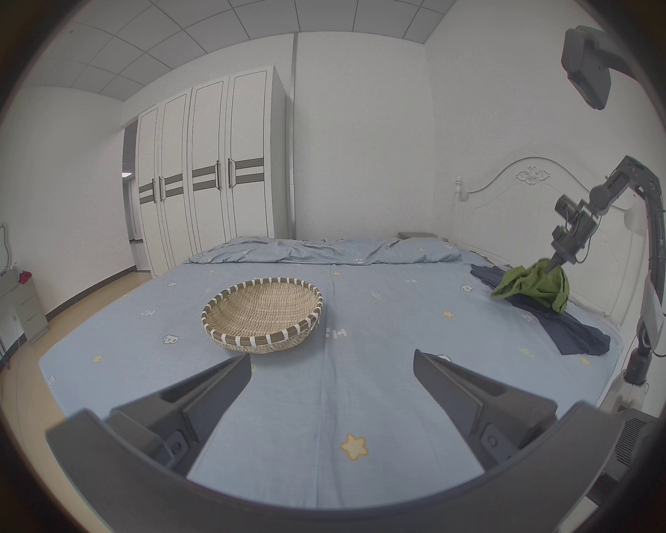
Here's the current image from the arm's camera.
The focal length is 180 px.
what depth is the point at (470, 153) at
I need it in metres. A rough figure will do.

1.05

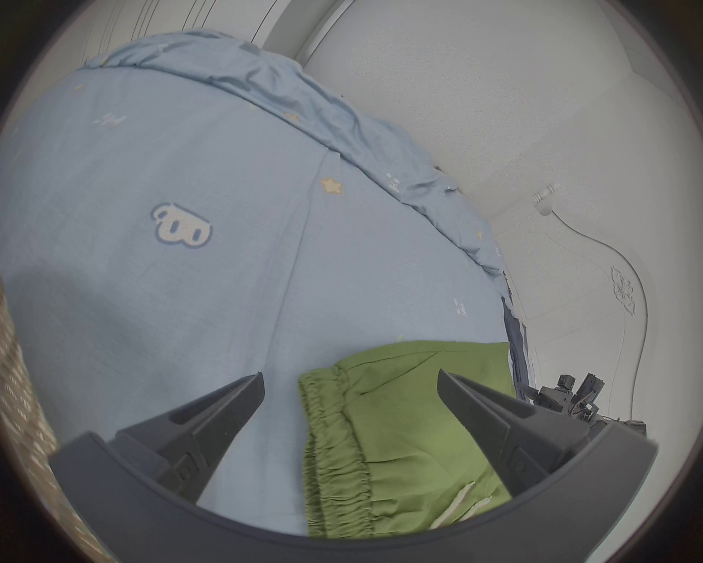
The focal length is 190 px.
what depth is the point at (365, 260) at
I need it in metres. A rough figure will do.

0.22

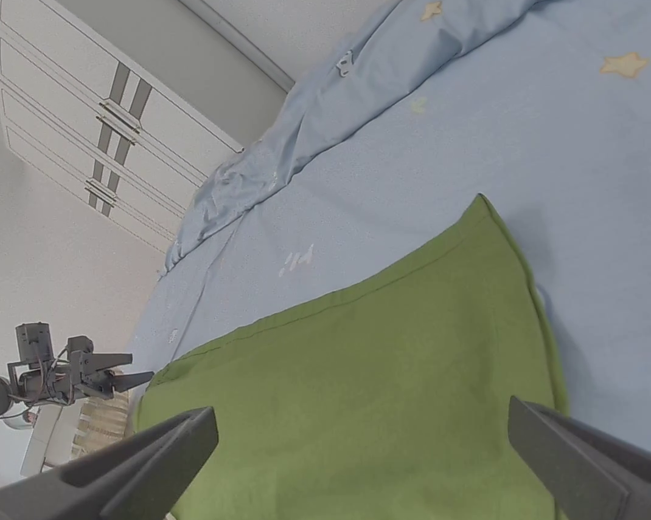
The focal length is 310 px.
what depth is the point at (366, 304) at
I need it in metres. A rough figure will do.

0.20

